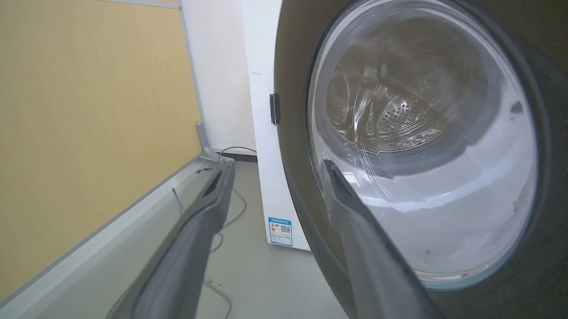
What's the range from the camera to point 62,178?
Roughly 0.615 m from the viewpoint.

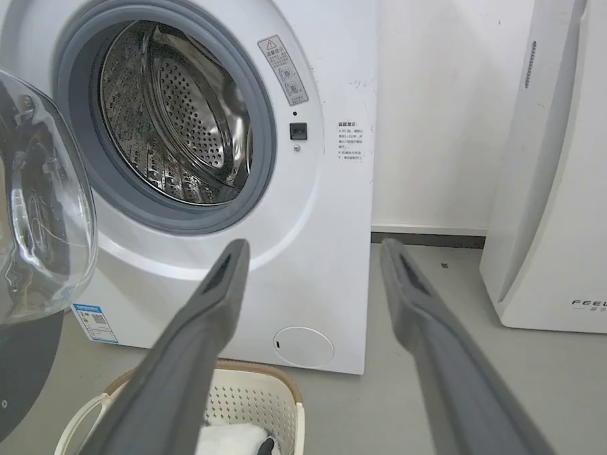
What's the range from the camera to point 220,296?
Roughly 0.088 m from the viewpoint.

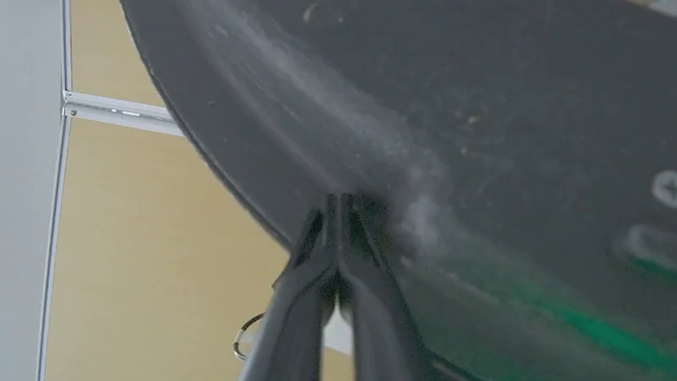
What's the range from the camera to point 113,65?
Roughly 0.987 m from the viewpoint.

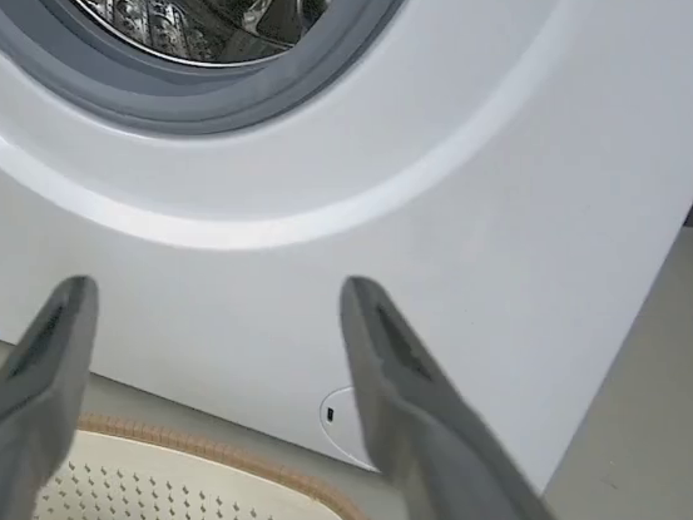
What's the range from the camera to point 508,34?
Roughly 0.312 m from the viewpoint.

